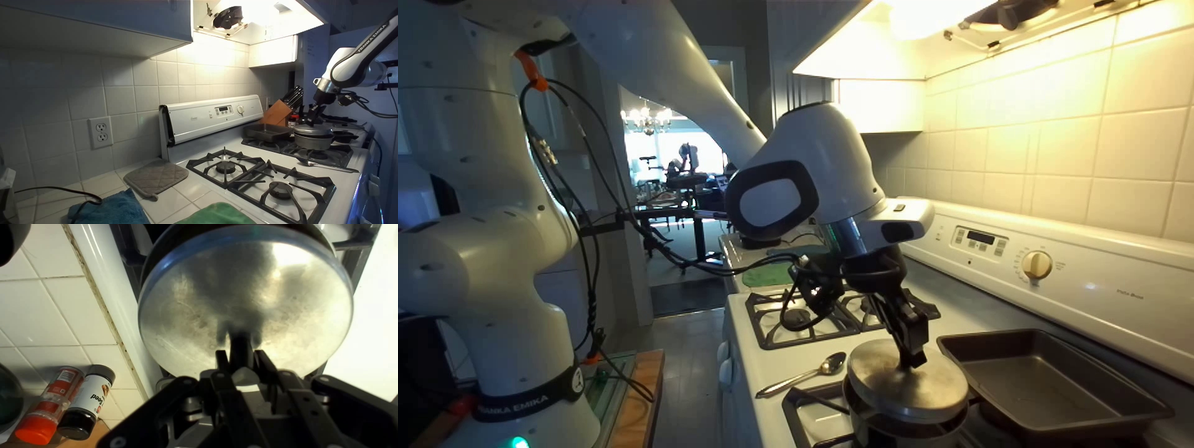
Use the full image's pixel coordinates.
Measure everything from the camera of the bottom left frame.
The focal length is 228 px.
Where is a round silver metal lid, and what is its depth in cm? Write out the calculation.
Position in the image: (246, 304)
Edges: (138, 301), (352, 301)
Span in pixels = 352 - 138 = 214 px
True span: about 13.9 cm
Distance from the camera = focal length * true span / span in pixels = 228 * 13.9 / 214 = 14.8 cm
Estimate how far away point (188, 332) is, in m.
0.170
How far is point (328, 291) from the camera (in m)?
0.138
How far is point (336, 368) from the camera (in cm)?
36.2
